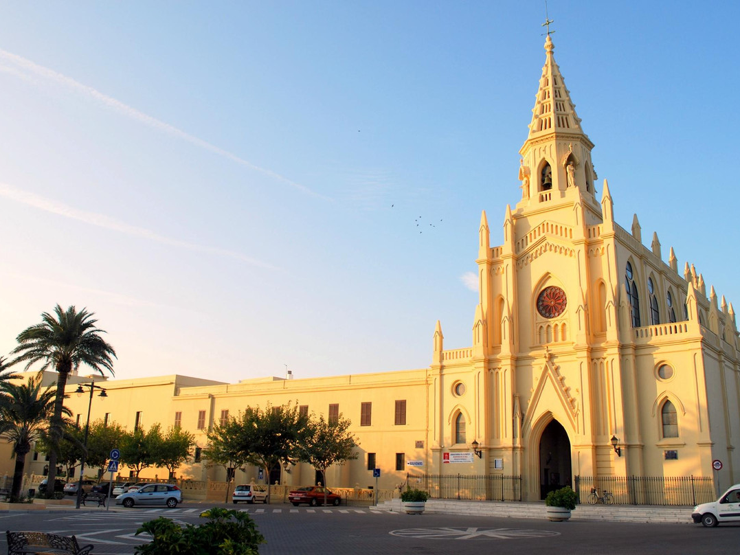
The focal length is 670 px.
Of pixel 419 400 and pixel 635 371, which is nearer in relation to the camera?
pixel 635 371

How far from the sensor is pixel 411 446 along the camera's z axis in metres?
42.2

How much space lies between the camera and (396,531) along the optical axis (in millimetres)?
21046

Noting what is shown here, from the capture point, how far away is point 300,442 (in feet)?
132

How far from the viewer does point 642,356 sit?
33.5m

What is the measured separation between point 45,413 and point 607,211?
1239 inches

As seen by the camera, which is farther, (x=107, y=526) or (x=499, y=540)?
(x=107, y=526)

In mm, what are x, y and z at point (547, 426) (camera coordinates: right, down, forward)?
(10034, 8459, 38025)

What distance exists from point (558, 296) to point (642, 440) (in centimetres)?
897

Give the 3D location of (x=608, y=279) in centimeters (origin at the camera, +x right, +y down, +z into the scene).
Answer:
(1256, 9, 3540)

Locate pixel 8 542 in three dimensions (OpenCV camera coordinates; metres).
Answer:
(-5.43, 3.99, 10.10)

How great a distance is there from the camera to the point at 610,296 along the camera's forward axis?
34.6m

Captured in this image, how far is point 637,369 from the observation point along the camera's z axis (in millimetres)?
33492

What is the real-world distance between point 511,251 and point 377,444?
15.2m

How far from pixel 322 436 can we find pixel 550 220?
1880 cm

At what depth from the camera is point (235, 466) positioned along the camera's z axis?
42.6 m

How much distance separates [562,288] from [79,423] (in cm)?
4689

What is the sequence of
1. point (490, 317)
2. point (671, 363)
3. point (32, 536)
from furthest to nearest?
point (490, 317), point (671, 363), point (32, 536)

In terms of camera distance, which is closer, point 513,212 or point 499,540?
point 499,540

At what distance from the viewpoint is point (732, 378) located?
3699cm

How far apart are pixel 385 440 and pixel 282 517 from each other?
53.6 ft

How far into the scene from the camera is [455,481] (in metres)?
37.1

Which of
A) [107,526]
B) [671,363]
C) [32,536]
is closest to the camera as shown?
[32,536]
